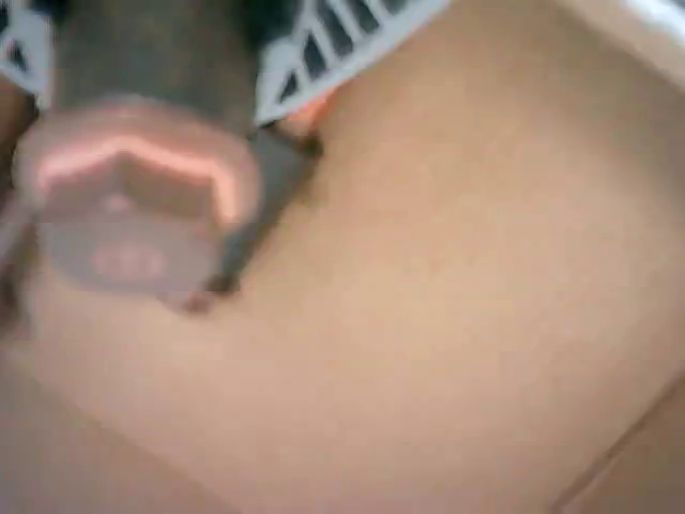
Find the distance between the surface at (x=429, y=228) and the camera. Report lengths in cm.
20.1 cm

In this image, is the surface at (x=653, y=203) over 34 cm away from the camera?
no

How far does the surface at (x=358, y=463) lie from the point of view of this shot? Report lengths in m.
0.224 m

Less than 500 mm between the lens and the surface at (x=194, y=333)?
yes

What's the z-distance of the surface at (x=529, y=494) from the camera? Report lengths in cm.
22.0 cm

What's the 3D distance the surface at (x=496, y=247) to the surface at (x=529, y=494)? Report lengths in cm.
11.5 cm

